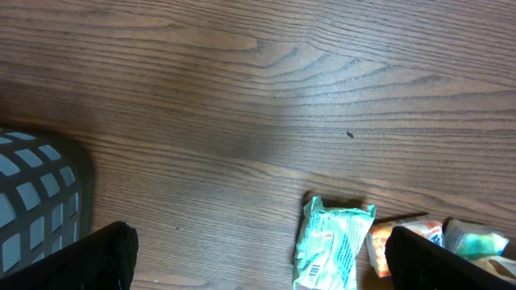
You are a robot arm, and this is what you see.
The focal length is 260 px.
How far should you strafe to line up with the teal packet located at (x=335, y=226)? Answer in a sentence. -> Centering the tool tip on the teal packet located at (x=335, y=226) calls for a sideways translation of 3.1 inches to the right.
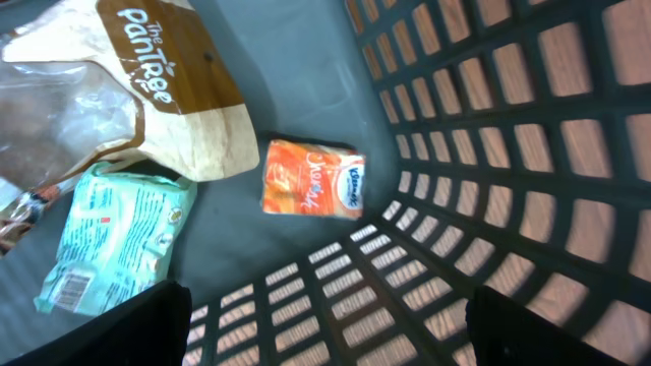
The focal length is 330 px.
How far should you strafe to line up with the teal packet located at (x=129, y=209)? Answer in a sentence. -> Centering the tool tip on the teal packet located at (x=129, y=209) calls for a sideways translation of 5.1 inches to the left.
